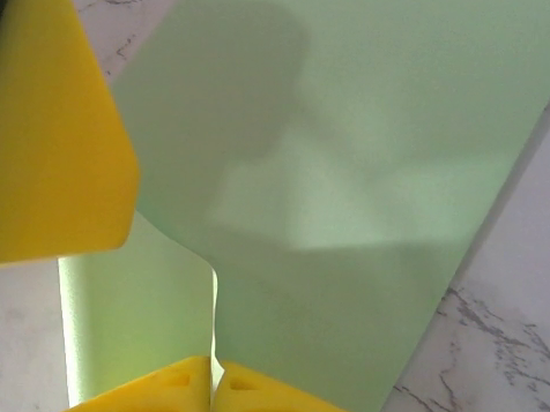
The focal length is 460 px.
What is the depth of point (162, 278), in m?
0.11
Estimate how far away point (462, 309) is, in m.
0.09
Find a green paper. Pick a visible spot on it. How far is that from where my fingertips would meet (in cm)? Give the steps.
Where the fingertips would meet: at (210, 384), depth ~ 9.3 cm
Green paper: at (335, 100), depth ~ 11.5 cm
Ahead = object depth - fingertip depth = 11.5 - 9.3 = 2.2 cm
Right of the fingertips ~ 3.2 cm
Down from the fingertips ~ -6.3 cm
Straight-line distance = sqrt(ahead**2 + right**2 + down**2) = sqrt(2.2**2 + 3.2**2 + (-6.3)**2) = 7.4 cm
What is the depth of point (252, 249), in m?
0.10
